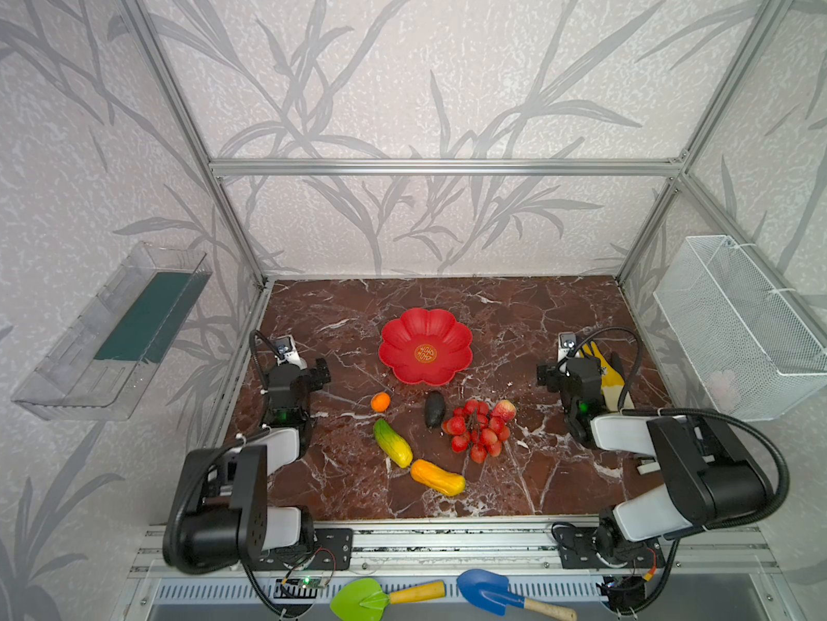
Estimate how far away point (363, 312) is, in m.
1.153
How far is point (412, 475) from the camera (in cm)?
83.1
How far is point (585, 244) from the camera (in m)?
1.197
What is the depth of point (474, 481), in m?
0.843
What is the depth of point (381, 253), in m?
1.213
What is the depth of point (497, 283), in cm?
123.0
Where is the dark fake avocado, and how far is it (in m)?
(435, 402), 0.926 m
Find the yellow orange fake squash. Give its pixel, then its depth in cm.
(450, 483), 80.0 cm
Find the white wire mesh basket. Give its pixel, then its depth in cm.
(754, 349), 64.2 cm
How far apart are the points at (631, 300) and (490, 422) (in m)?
0.712
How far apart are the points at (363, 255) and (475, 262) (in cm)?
36.5
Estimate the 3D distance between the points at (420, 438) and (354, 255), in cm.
61.0
